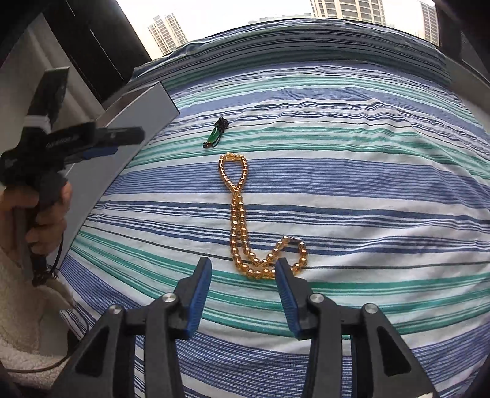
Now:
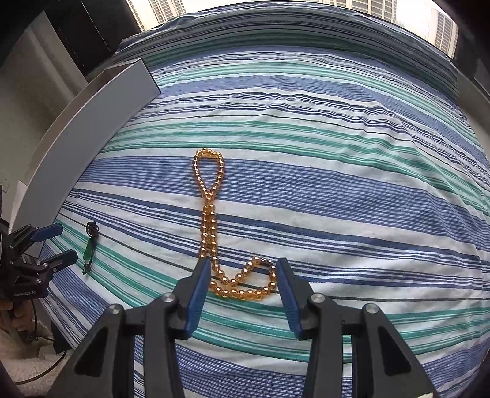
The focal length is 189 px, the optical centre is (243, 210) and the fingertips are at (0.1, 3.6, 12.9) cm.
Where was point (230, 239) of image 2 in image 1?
[259, 225]
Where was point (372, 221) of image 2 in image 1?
[386, 196]
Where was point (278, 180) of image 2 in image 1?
[297, 171]
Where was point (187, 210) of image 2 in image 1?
[216, 205]
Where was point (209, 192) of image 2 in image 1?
[235, 187]
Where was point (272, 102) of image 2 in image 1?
[283, 111]
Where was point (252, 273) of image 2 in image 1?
[282, 252]
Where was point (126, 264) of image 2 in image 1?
[156, 261]
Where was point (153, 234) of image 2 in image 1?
[183, 230]
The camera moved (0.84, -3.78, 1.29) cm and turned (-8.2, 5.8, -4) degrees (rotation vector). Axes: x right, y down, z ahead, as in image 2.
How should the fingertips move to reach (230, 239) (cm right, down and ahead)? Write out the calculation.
Match in image 1: (259, 225)
Lens distortion: small
With the camera's turn undone = (259, 225) rotated by (8.2, -5.8, 4) degrees = (240, 198)
Shift in y = 198 - 239 = -41 px
Pixels from centre = 198 - 210 = -12 px
Depth = (focal length · move down - pixels from centre · move ahead) / shift = (189 · (-3.78) - (-12) · 1.29) / (-41) = (-714.42 - (-15.48)) / (-41) = -698.94 / (-41) = 17.0 cm
Right of the camera = (x - centre x) · depth / focal length = (230 - 243) · 17.0 / 189 = -1.2 cm
Down from the camera = (y - centre y) · depth / focal length = (239 - 210) · 17.0 / 189 = 2.6 cm
Offset = (right, down, depth) - fingertips = (-1.2, 2.6, 17.0) - (0.1, 3.6, 12.9) = (-1.3, -1.0, 4.1) cm
If I closed now, would that point be between the fingertips? no
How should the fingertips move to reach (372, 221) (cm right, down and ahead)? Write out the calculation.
Match in image 1: (386, 196)
Lens distortion: significant, but it mostly cancels in the depth
With the camera's turn undone = (386, 196) rotated by (8.2, -5.8, 4) degrees = (361, 179)
Shift in y = 179 - 221 = -42 px
Pixels from centre = 179 - 210 = -31 px
Depth = (focal length · move down - pixels from centre · move ahead) / shift = (189 · (-3.78) - (-31) · 1.29) / (-42) = (-714.42 - (-39.99)) / (-42) = -674.43 / (-42) = 16.1 cm
Right of the camera ≈ 13.3 cm
Down from the camera ≈ 1.1 cm
Offset = (right, down, depth) - fingertips = (13.3, 1.1, 16.1) - (0.1, 3.6, 12.9) = (13.2, -2.5, 3.2) cm
If I closed now, would that point be between the fingertips? no
